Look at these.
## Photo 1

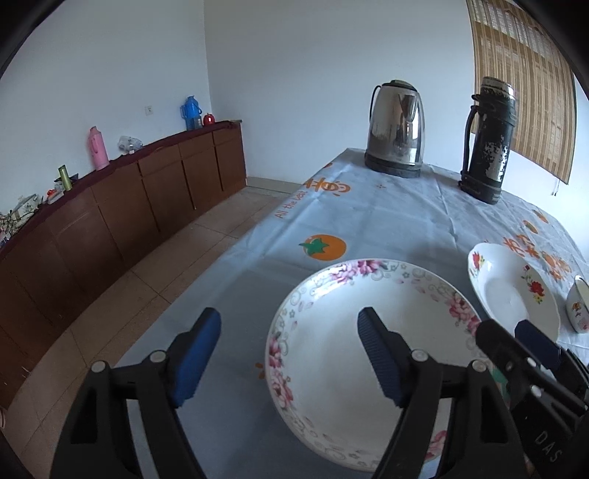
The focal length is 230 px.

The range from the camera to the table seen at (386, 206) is 359 mm.
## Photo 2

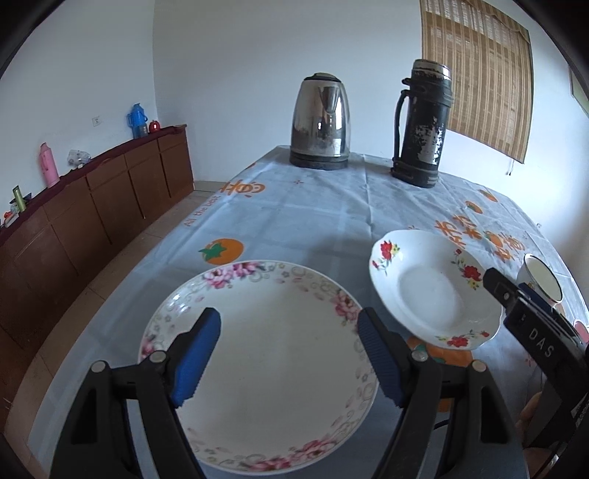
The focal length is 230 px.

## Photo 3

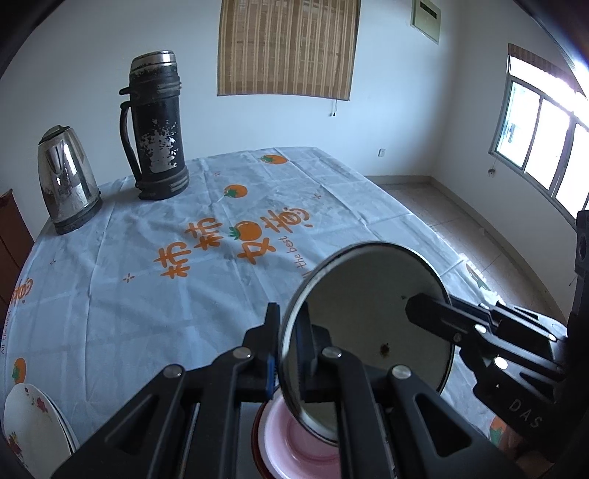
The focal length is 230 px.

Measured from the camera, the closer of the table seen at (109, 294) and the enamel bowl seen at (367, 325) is the enamel bowl.
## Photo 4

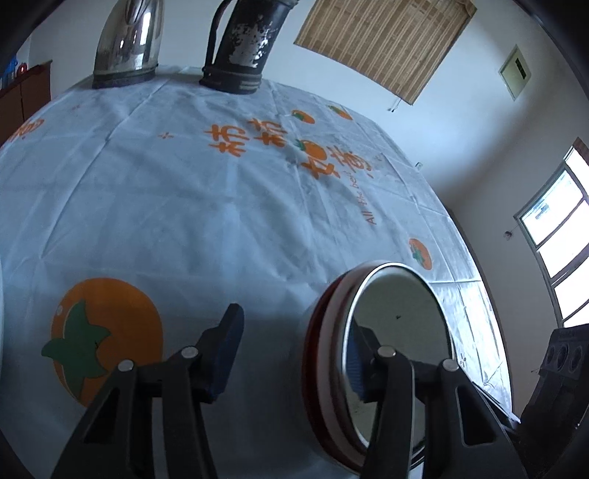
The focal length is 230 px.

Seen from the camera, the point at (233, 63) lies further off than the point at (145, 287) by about 186 mm.
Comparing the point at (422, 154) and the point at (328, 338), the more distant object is the point at (422, 154).
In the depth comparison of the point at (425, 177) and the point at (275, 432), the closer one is the point at (275, 432).
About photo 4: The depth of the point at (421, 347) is 126 mm.
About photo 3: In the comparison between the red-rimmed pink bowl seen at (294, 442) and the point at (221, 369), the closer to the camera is the point at (221, 369).
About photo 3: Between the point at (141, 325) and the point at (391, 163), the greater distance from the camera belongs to the point at (391, 163).
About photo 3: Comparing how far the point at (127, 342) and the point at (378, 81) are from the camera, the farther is the point at (378, 81).
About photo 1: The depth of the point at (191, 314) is 202 mm.
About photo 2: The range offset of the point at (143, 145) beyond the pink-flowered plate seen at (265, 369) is 1326 mm.
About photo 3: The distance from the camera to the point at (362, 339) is 131 mm.
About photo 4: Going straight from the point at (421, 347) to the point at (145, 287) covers 193 mm.
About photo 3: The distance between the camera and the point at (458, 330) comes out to 85 mm.
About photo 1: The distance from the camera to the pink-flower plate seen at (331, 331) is 177 mm.
